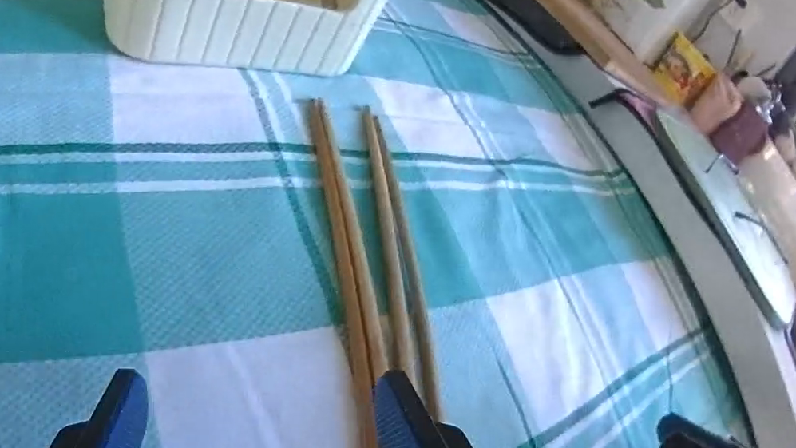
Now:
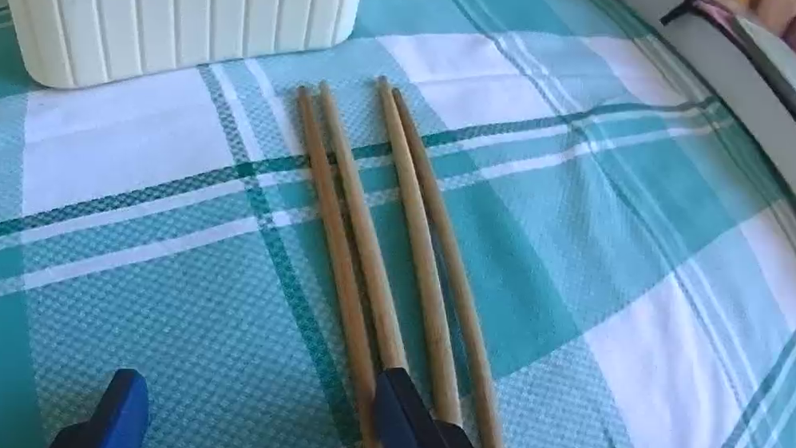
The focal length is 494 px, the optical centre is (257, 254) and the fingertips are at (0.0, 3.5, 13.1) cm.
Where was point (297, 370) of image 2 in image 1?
[305, 274]
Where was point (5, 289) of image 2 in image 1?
[101, 189]
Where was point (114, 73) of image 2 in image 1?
[181, 57]
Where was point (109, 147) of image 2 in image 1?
[178, 110]
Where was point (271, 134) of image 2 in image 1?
[290, 127]
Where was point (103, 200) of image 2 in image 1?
[175, 145]
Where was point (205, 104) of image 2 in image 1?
[246, 96]
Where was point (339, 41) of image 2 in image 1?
[339, 73]
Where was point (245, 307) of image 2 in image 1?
[273, 230]
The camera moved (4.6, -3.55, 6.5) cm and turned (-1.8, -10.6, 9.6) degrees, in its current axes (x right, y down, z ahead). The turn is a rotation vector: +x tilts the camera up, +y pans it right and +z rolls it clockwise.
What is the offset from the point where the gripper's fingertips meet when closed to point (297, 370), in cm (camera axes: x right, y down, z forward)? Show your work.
In image 1: (305, 274)
Lens distortion: small
With the camera's turn undone = (305, 274) rotated by (1.8, 10.6, -9.6) degrees = (401, 243)
Parallax in y = 243 - 370 = -127 px
Pixels from centre = 243 - 254 = -11 px
Depth = (focal length * move down - pixels from centre * move ahead) / parallax = (494 * (-3.55) - (-11) * 6.5) / (-127) = (-1753.7 - (-71.5)) / (-127) = -1682.2 / (-127) = 13.2 cm
Right of the camera = (x - centre x) * depth / focal length = (297 - 257) * 13.2 / 494 = 1.1 cm
Down from the camera = (y - centre y) * depth / focal length = (370 - 254) * 13.2 / 494 = 3.1 cm
From the fingertips = (right, down, depth) - fingertips = (1.1, 3.1, 13.2) - (0.0, 3.5, 13.1) = (1.1, -0.4, 0.1) cm
Between the fingers? yes
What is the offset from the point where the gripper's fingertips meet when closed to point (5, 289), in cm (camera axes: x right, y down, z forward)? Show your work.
In image 1: (101, 189)
Lens distortion: too large to triangulate
Depth ≈ 13.6 cm
Right of the camera ≈ -7.7 cm
Down from the camera ≈ 1.1 cm
From the fingertips = (right, down, depth) - fingertips = (-7.7, 1.1, 13.6) - (0.0, 3.5, 13.1) = (-7.7, -2.4, 0.5) cm
Between the fingers? no
